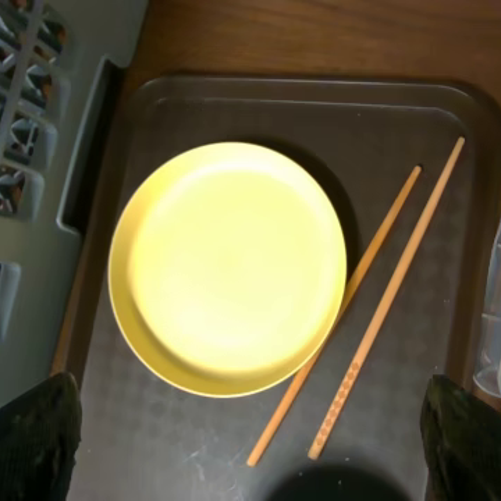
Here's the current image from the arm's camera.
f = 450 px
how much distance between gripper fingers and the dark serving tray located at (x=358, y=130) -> 10.8 inches
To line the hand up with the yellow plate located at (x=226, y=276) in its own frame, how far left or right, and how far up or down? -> left: 0.6 inches and down: 3.6 inches
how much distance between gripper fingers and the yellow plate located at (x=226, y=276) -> 9.9 inches
